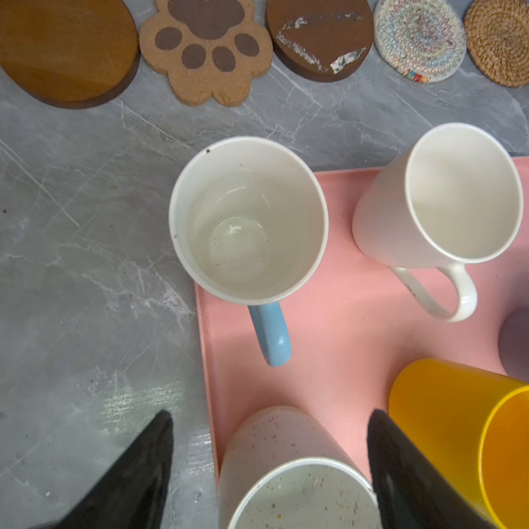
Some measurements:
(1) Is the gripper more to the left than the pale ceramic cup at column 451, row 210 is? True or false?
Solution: True.
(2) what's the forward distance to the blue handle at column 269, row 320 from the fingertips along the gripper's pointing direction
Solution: It's 7 centimetres.
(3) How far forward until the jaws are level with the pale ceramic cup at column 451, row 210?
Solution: 16 centimetres more.
